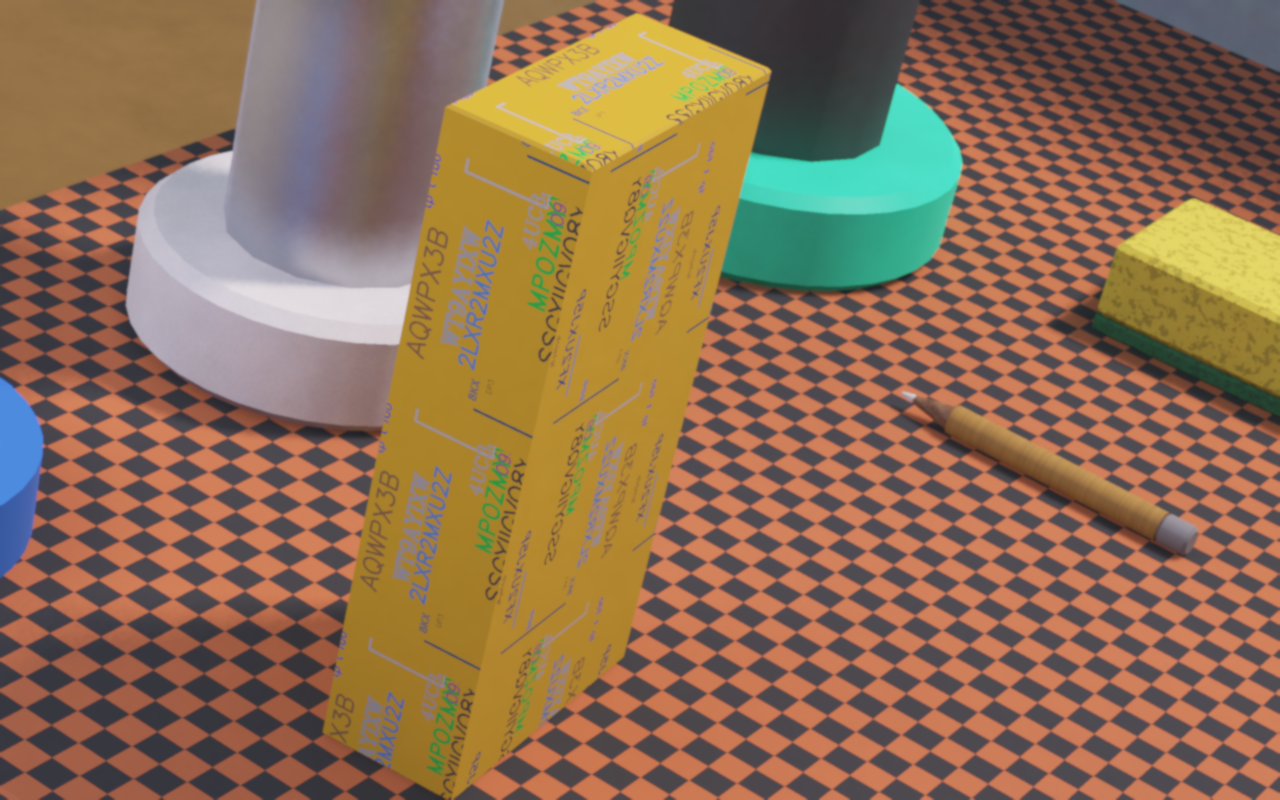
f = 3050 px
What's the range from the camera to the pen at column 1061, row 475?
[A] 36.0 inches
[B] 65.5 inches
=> [A] 36.0 inches
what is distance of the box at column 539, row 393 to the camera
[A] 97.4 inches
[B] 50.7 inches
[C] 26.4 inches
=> [C] 26.4 inches
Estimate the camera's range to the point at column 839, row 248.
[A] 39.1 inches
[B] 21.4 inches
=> [A] 39.1 inches
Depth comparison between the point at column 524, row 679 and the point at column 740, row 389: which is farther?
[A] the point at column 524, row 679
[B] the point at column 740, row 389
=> [B] the point at column 740, row 389
